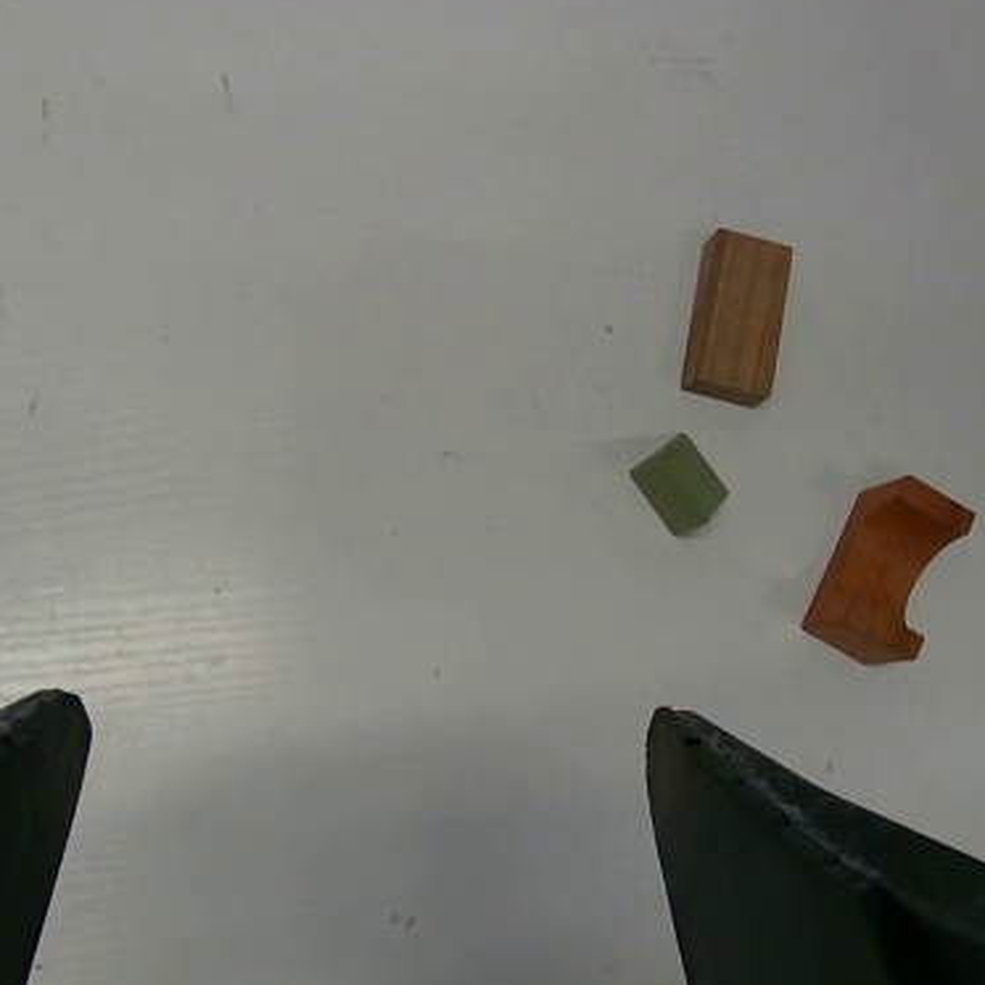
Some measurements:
1. Give the true size of the small brown block at (738, 289) along its longest axis. A rough figure will do.
6 centimeters
2. Give your best guess for how wide the small brown block at (738, 289) is. A rough figure will do.
3 centimeters
3. How far away from the viewer does the small brown block at (738, 289) sit? A rough figure will do.
38 centimeters
